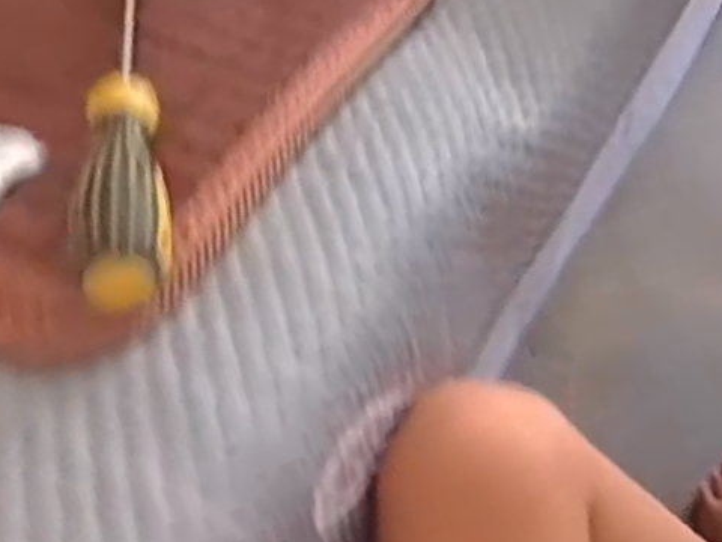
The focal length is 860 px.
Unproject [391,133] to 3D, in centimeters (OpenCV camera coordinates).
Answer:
(1.5, -5.8, 37.7)

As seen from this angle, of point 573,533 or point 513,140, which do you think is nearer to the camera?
point 573,533

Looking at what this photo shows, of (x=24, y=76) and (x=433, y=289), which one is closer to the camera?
(x=433, y=289)

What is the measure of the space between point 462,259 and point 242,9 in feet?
0.541

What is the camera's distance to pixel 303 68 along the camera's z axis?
0.394 meters

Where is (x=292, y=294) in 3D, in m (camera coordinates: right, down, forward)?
(-0.024, 0.009, 0.321)

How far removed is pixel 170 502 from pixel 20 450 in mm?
52

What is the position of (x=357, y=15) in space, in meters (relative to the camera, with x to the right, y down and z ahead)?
(0.000, -0.122, 0.429)

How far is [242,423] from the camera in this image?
0.941 feet

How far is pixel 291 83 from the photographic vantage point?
0.385 m

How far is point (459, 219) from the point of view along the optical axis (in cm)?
37.2

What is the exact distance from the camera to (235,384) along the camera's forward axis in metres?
0.294

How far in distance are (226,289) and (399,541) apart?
132 millimetres

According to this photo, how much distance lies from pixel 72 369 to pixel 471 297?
18.4cm

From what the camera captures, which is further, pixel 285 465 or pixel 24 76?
pixel 24 76

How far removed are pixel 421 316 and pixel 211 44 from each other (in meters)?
0.162

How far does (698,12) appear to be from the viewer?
0.673 metres

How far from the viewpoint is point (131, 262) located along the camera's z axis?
293 mm

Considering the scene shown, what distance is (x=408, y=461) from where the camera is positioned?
0.360 meters

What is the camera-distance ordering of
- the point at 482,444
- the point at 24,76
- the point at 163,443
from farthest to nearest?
the point at 24,76, the point at 482,444, the point at 163,443

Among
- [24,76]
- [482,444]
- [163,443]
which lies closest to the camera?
[163,443]

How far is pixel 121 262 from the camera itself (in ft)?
0.955

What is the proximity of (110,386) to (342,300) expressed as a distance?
3.37 inches
